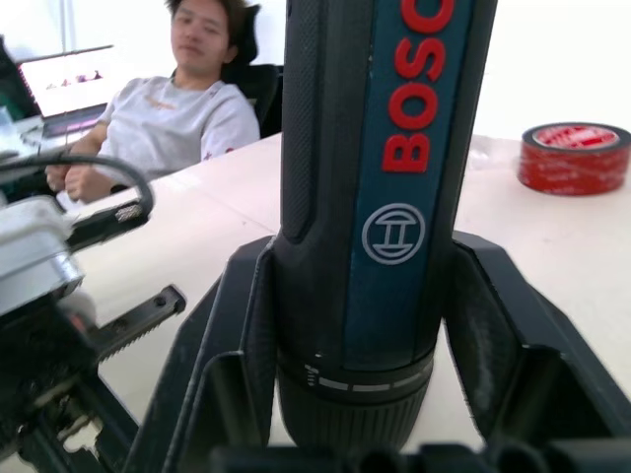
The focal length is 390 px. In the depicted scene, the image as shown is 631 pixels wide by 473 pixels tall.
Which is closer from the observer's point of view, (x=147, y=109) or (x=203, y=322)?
(x=203, y=322)

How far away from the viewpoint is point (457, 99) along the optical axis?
0.206 ft

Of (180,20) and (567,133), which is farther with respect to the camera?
(180,20)

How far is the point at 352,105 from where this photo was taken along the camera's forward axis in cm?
6.1

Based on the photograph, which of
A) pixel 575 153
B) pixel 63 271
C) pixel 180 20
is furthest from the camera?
pixel 180 20

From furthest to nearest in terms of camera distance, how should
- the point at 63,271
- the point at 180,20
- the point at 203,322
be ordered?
the point at 180,20 → the point at 63,271 → the point at 203,322

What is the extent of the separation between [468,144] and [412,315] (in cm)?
3.4

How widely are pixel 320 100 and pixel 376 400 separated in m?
0.06

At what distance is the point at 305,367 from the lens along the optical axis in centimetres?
8.1

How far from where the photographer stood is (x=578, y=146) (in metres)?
0.42

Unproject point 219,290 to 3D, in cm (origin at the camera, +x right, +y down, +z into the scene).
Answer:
(-1.7, 1.0, 7.0)

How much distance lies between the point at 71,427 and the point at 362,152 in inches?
5.75

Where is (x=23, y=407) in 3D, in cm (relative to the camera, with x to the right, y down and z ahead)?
(-9.6, 5.8, 12.8)

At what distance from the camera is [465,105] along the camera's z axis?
6.4 centimetres

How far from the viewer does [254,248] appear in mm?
82

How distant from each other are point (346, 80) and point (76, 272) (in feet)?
0.36

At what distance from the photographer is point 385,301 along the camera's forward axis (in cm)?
7.3

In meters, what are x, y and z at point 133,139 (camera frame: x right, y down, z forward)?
(-0.469, -0.242, 1.009)

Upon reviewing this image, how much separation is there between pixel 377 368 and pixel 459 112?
0.167 ft

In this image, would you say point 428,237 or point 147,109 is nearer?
point 428,237

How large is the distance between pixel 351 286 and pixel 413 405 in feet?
0.13

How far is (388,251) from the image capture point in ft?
0.23

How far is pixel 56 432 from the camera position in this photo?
132 mm
